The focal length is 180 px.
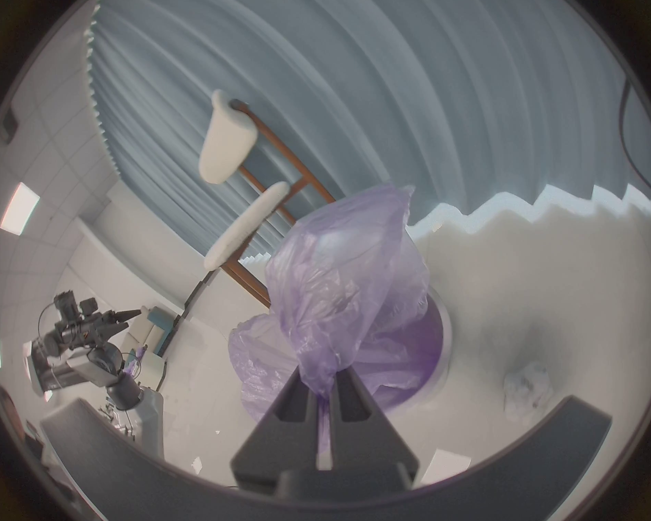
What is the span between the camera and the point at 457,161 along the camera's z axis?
0.379 metres

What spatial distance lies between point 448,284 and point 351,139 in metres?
0.533

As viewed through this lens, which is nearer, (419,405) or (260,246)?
(419,405)

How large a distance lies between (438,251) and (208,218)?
5.603 feet

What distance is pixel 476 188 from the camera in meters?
0.429

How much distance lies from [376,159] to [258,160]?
0.503 m

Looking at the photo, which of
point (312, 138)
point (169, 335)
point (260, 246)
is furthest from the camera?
point (169, 335)

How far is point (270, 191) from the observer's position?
0.491 m

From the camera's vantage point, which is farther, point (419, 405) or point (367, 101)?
point (367, 101)

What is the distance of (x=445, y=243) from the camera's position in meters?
0.506

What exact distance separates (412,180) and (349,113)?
288 millimetres

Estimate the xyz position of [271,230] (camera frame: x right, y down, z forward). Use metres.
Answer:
(-0.339, -0.189, 1.090)

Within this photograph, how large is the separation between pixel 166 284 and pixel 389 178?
412.1 cm

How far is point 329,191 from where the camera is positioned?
66.1 cm

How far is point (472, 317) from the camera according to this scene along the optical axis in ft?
1.112

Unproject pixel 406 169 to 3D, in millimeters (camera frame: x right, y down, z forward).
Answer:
(257, -290, 501)

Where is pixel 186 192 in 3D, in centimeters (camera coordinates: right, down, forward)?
(-113.5, -55.3, 117.1)

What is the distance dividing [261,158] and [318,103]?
34.0 centimetres

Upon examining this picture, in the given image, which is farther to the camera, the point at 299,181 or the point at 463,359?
the point at 299,181

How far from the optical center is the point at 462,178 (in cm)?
40.7

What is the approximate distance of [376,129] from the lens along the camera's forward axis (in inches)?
16.81

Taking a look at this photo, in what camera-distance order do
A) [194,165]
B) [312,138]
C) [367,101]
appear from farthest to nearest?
1. [194,165]
2. [312,138]
3. [367,101]

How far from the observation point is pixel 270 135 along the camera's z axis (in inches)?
18.99
